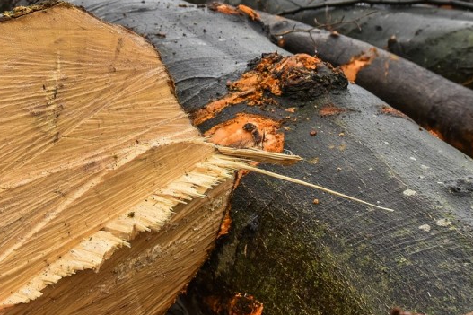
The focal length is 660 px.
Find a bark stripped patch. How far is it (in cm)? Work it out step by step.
Location: (276, 83)
Endpoints: (191, 115), (335, 68)
Apparent size = √((335 − 191)² + (115 − 68)²) = 151 px
True size ≈ 21.1 cm
Distance from the camera = focal length × true size ÷ apparent size = 660 × 21.1 ÷ 151 = 92.2 cm
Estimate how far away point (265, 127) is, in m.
0.876
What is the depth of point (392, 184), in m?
0.771
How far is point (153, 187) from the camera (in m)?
0.762
